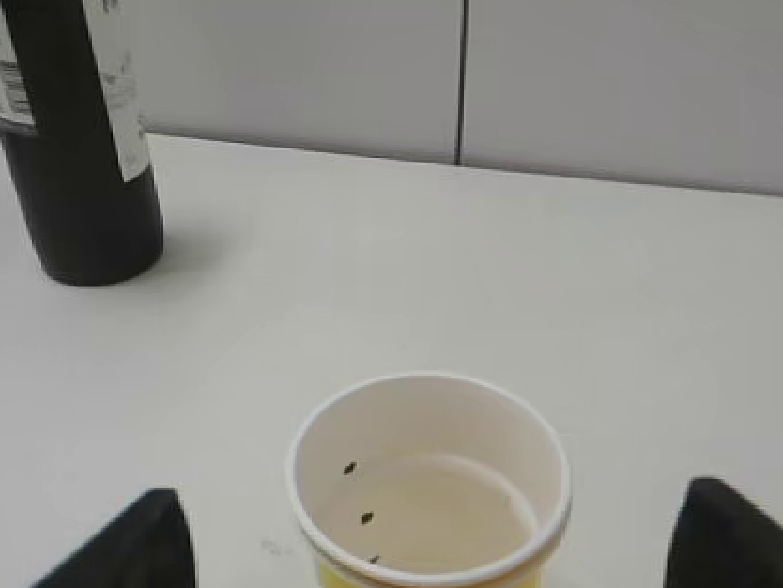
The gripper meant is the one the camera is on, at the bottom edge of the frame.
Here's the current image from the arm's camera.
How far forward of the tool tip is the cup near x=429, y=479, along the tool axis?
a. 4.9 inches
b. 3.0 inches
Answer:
a
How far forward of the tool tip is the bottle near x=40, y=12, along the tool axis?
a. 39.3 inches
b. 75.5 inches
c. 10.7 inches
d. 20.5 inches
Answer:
c
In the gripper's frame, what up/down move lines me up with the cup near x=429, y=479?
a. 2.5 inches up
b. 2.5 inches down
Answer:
b
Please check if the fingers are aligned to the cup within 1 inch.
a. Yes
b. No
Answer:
b
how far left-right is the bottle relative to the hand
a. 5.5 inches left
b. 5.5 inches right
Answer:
a
